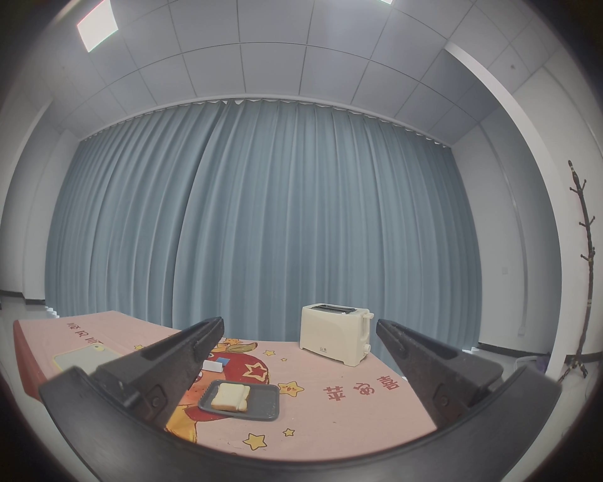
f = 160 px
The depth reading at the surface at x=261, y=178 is one hundred twenty-five centimetres.
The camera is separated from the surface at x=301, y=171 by one hundred thirty centimetres.
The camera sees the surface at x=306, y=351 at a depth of fifty-one centimetres.
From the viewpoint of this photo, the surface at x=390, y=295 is one hundred twenty centimetres away.
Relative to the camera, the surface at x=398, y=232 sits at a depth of one hundred thirty-one centimetres.
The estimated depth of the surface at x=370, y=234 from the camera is one hundred twenty-eight centimetres.
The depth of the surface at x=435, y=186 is one hundred forty-nine centimetres.
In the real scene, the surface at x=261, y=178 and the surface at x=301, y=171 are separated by thirty-four centimetres, point to point.
